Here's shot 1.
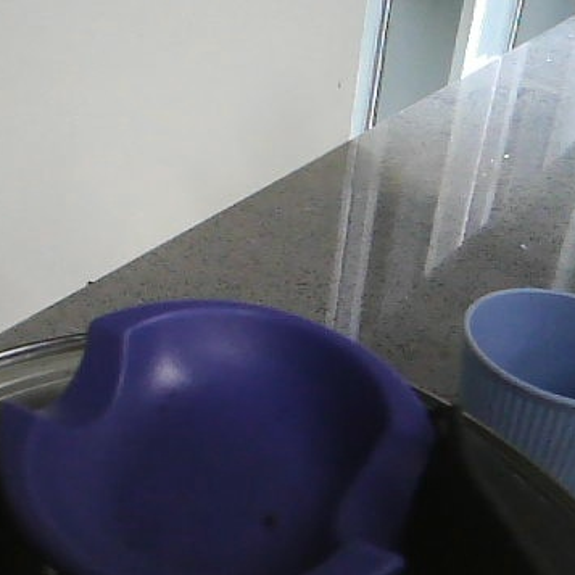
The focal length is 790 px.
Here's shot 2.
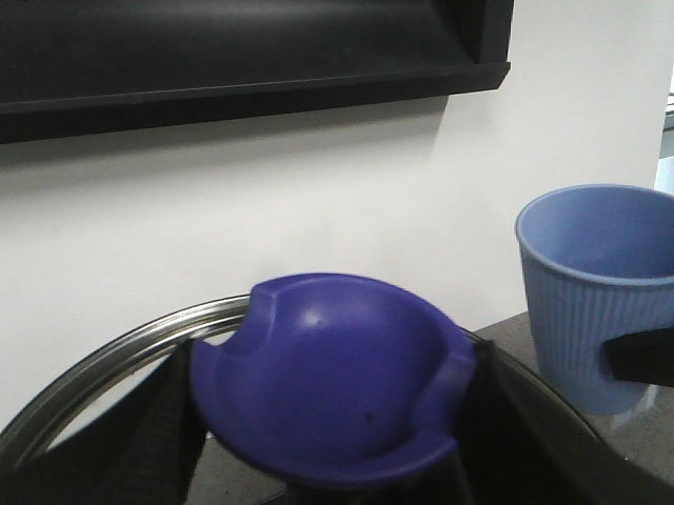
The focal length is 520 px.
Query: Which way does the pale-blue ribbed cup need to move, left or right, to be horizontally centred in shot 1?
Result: left
